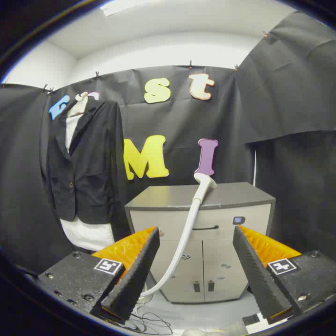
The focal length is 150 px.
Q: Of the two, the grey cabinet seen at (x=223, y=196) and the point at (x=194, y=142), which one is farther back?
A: point at (x=194, y=142)
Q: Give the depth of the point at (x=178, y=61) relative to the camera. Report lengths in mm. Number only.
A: 925
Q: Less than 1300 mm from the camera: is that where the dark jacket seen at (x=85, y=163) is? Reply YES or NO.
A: YES.
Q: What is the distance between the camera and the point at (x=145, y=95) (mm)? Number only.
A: 988
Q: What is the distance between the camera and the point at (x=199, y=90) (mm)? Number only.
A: 939
